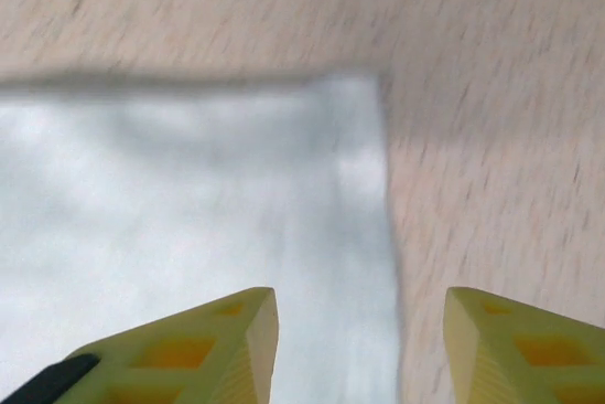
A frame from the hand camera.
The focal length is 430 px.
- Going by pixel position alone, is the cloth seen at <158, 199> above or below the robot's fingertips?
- above
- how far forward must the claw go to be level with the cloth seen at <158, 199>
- ~85 mm
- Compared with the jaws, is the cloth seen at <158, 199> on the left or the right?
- left
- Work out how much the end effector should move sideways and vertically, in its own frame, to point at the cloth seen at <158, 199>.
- left 85 mm, then down 28 mm
